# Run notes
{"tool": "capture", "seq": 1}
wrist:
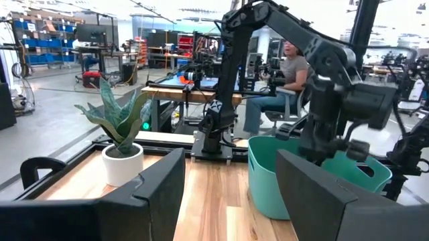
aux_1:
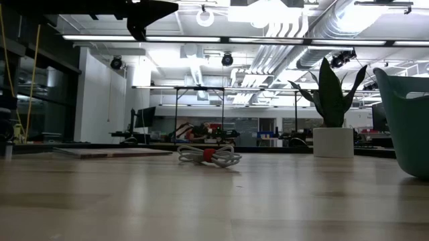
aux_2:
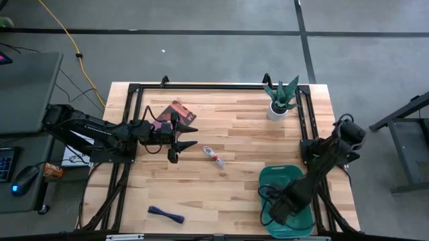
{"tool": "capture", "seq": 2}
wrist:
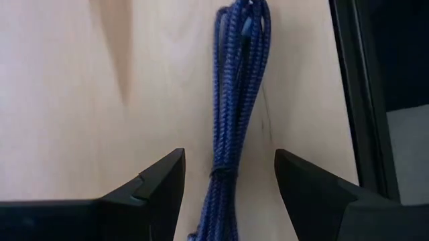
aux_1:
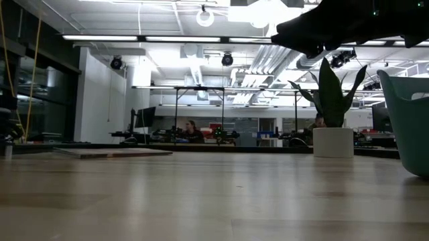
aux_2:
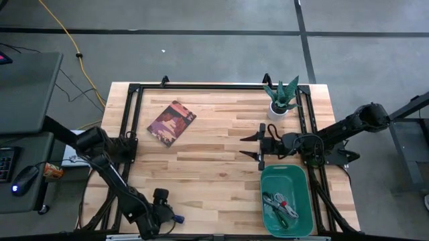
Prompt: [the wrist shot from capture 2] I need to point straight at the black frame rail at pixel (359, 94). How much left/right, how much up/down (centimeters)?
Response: 7.4 to the right, 2.8 up

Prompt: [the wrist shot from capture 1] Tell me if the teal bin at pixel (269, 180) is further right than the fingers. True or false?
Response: True

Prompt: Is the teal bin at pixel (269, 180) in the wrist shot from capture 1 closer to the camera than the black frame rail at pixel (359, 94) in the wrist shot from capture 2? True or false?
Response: False

